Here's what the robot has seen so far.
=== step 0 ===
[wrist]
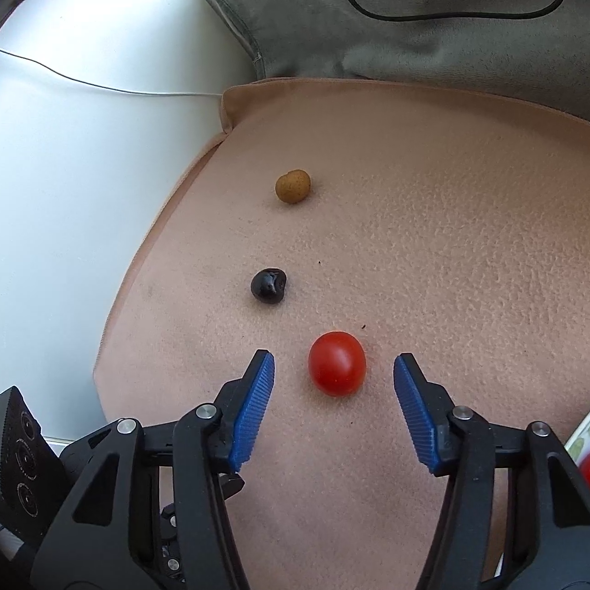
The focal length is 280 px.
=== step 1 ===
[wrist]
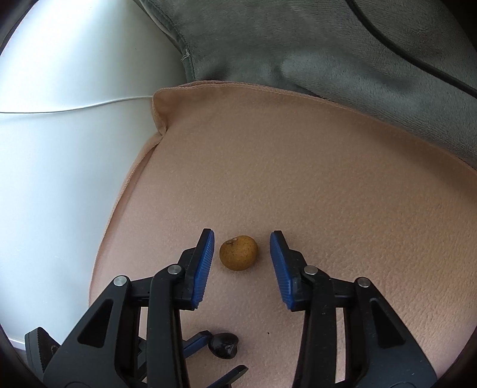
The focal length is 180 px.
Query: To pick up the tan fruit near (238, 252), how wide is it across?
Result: 1.1 inches
